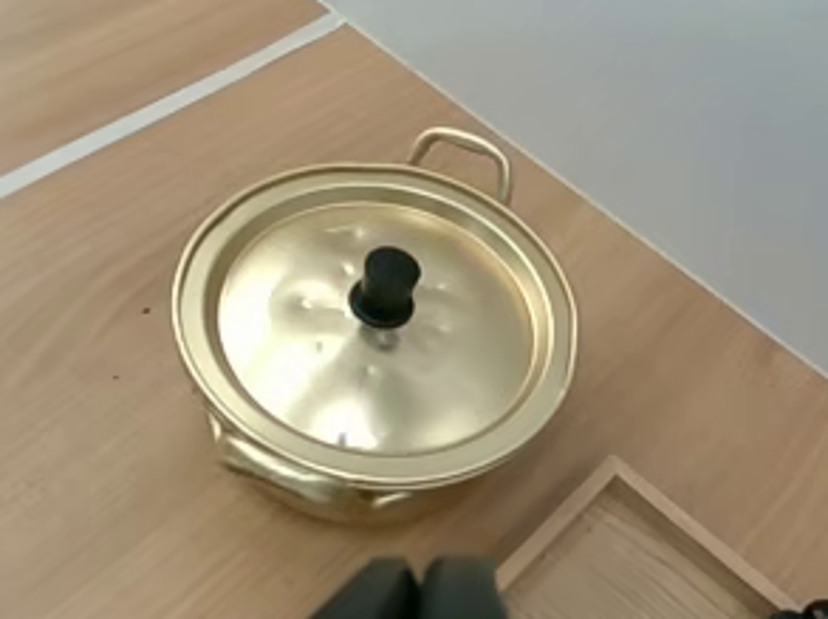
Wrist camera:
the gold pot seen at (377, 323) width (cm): 16.4
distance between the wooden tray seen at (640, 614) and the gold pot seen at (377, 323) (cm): 16.9
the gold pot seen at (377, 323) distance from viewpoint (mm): 450
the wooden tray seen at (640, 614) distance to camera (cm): 47.3
